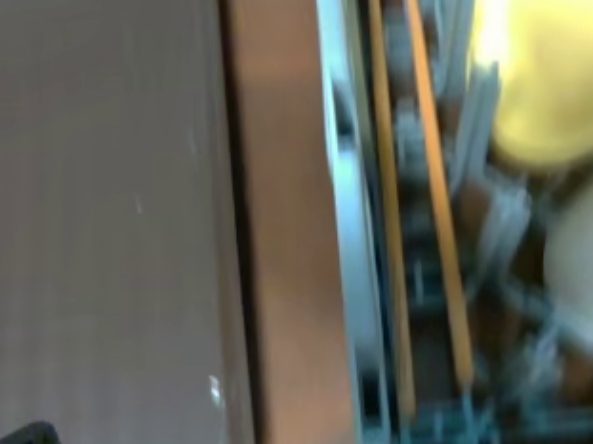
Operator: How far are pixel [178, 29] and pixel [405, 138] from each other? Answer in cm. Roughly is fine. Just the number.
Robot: 15
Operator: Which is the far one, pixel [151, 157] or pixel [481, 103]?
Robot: pixel [151, 157]
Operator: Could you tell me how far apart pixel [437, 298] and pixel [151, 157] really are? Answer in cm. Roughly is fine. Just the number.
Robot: 17
